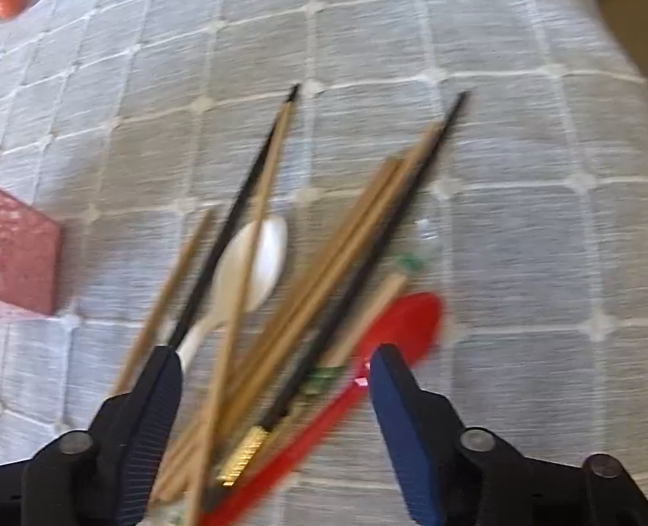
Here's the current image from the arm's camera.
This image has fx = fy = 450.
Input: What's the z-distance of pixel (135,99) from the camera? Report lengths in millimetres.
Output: I'd say 281 millimetres.
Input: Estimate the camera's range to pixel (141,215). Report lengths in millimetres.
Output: 252 millimetres from the camera.
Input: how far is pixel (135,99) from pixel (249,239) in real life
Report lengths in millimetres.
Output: They're about 155 millimetres apart.
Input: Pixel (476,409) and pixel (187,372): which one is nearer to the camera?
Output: Pixel (476,409), I think.
